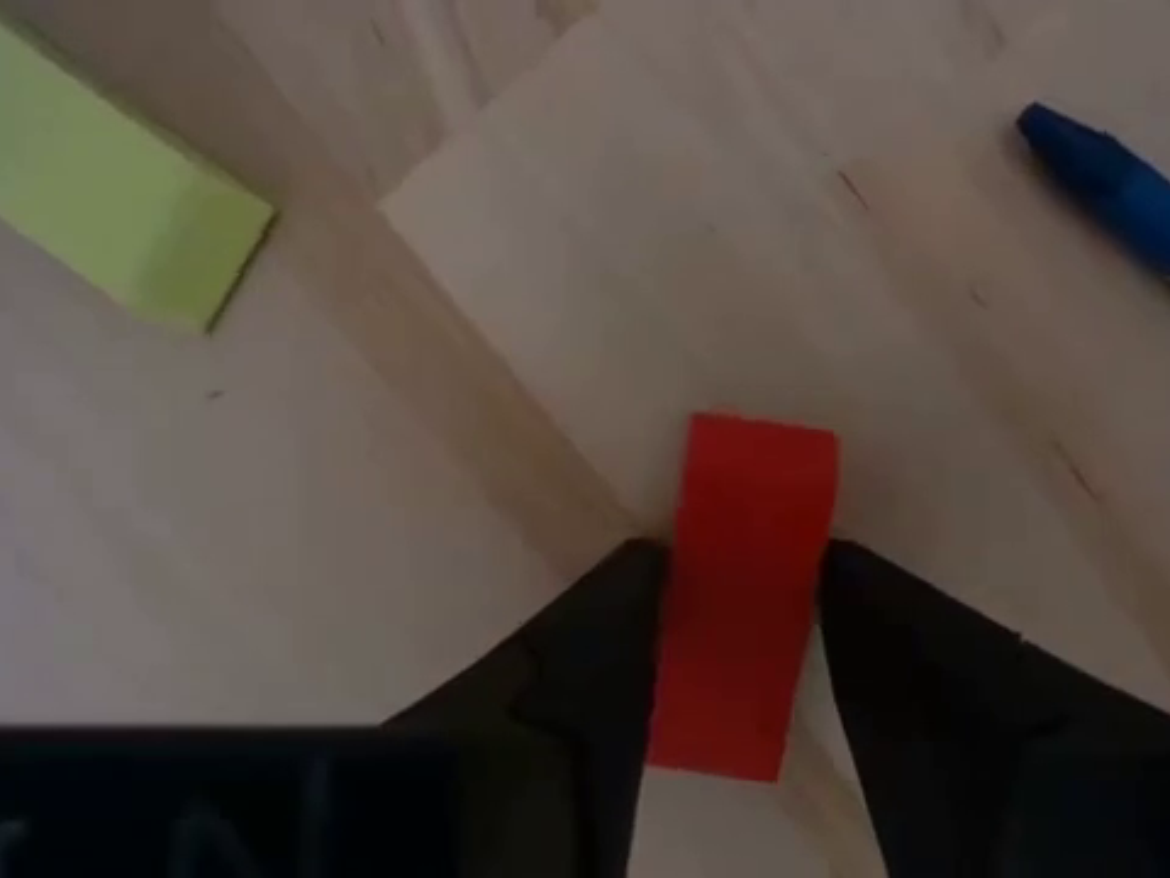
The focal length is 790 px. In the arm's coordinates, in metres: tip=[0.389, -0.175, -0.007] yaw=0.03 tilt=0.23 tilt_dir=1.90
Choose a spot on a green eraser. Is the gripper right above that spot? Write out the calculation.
Green eraser: at (118, 198)
Spot straight below the gripper: (756, 584)
Gap right in the image ≈ -0.079 m
Gap up in the image ≈ 0.051 m
Image right, in the arm's axes = (cos(yaw), sin(yaw)) = (cos(0.03), sin(0.03)) = (1.000, 0.030)
Image up, in the arm's axes = (-sin(yaw), cos(yaw)) = (-0.030, 1.000)
Move = gap right × image right + gap up × image up = -0.079 × (1.000, 0.030) + 0.051 × (-0.030, 1.000) = (-0.081, 0.049) m
New position = tip + move = (0.389, -0.175) + (-0.081, 0.049) = (0.308, -0.126) m
Distance to move = √((-0.081)² + 0.049²) = 0.095 m
Lined up (within 0.02 m)? 0.095 ≥ 0.02, so no
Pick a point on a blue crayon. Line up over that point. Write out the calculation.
Blue crayon: at (1156, 220)
Spot straight below the gripper: (756, 584)
Gap right in the image ≈ 0.044 m
Gap up in the image ≈ 0.047 m
Image right, in the arm's axes = (cos(yaw), sin(yaw)) = (cos(0.03), sin(0.03)) = (1.000, 0.030)
Image up, in the arm's axes = (-sin(yaw), cos(yaw)) = (-0.030, 1.000)
Move = gap right × image right + gap up × image up = 0.044 × (1.000, 0.030) + 0.047 × (-0.030, 1.000) = (0.043, 0.048) m
New position = tip + move = (0.389, -0.175) + (0.043, 0.048) = (0.432, -0.127) m
Distance to move = √(0.043² + 0.048²) = 0.064 m
Lined up before the move (within 0.02 m)? 0.064 ≥ 0.02, so no
